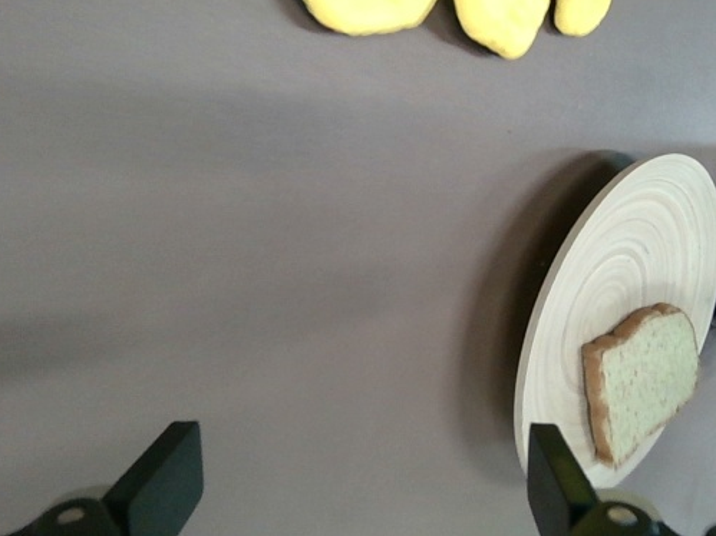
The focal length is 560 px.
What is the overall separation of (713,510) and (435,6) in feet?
3.165

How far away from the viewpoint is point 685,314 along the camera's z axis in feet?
1.606

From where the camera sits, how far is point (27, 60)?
0.643 ft

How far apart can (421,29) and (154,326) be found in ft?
0.649

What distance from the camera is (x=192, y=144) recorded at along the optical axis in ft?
0.775

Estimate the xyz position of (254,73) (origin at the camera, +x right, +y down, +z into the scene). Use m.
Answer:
(-0.045, -0.085, 0.243)

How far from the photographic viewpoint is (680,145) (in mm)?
494

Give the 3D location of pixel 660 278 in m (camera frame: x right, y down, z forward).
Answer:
(0.274, 0.010, 0.484)

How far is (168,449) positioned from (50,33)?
0.152 meters

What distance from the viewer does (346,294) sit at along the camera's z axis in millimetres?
306

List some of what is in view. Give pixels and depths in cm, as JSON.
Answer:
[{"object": "plate", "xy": [639, 241], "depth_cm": 44.1}]

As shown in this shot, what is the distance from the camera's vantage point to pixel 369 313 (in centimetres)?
31.9

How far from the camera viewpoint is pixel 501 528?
1.548ft

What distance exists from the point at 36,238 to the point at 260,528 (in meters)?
0.195

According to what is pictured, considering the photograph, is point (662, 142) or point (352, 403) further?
point (662, 142)

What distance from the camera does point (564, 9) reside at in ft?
1.076

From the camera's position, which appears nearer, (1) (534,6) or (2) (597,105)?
(1) (534,6)

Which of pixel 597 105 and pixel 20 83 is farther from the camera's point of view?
pixel 597 105
